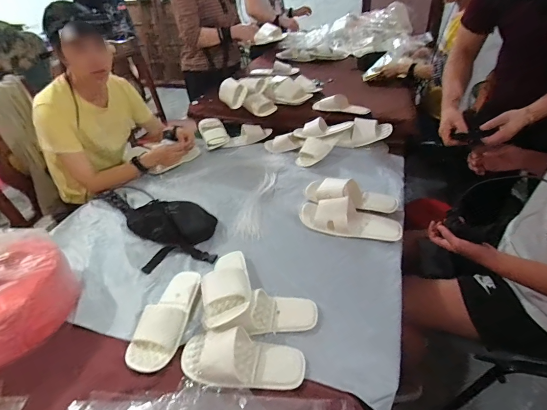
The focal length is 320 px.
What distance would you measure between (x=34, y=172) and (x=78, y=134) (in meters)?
0.344

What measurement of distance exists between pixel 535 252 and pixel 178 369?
2.636 feet

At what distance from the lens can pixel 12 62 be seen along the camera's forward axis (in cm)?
171.3

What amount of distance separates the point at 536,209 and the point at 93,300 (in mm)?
1031

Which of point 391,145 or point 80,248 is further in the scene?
point 391,145

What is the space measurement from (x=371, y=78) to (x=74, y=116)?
3.763 feet

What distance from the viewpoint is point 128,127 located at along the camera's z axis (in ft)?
4.103

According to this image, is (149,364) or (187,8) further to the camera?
(187,8)

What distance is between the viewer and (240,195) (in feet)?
3.305

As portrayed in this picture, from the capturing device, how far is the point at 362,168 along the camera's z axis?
3.438ft

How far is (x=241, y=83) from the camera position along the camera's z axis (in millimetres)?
1276

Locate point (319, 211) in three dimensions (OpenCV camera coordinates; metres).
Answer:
(0.125, 0.018, 0.867)

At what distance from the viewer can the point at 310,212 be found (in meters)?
0.877

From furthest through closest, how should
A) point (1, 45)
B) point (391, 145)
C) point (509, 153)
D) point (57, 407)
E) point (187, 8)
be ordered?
1. point (1, 45)
2. point (187, 8)
3. point (391, 145)
4. point (509, 153)
5. point (57, 407)

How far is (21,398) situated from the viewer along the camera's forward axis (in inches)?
22.99

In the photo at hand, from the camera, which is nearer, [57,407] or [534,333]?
[57,407]

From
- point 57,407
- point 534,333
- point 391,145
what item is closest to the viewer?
point 57,407

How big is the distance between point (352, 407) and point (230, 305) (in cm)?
28.3

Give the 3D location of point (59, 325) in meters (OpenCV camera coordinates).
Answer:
(-0.447, 0.252, 0.698)

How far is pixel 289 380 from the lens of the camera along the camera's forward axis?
0.571 metres

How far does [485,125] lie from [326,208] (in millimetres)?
445

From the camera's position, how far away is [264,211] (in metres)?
0.927

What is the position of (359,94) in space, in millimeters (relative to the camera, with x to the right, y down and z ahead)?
(366, -471, 1349)
